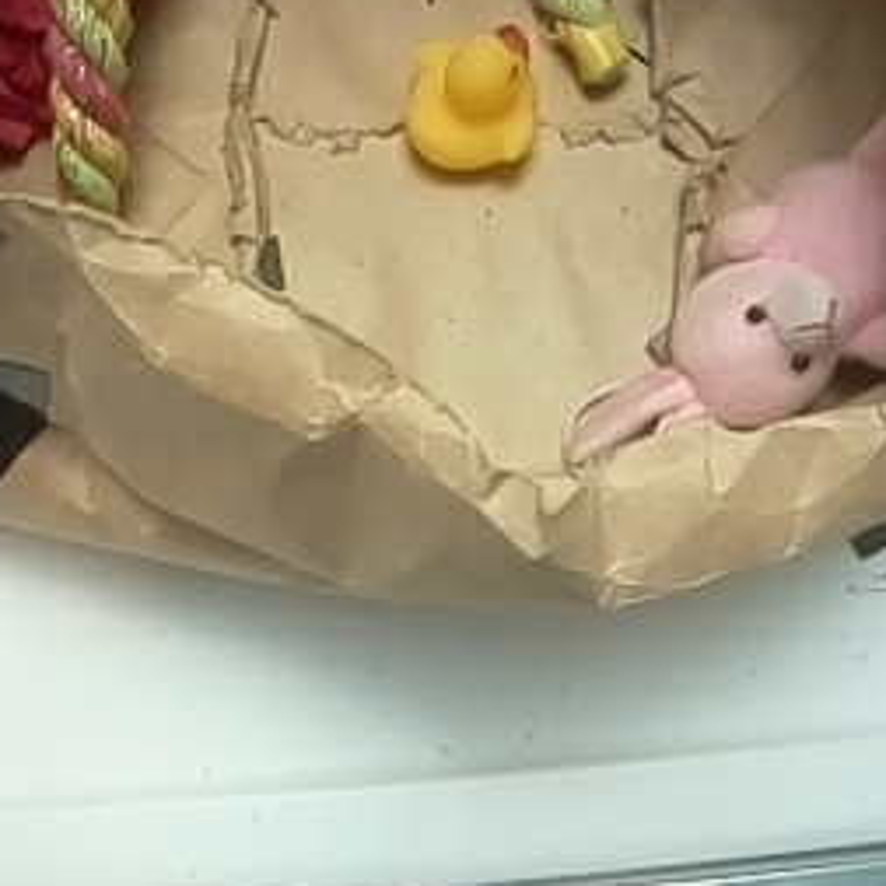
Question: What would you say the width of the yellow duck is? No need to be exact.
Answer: 3cm

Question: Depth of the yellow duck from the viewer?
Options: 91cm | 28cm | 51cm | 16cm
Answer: 28cm

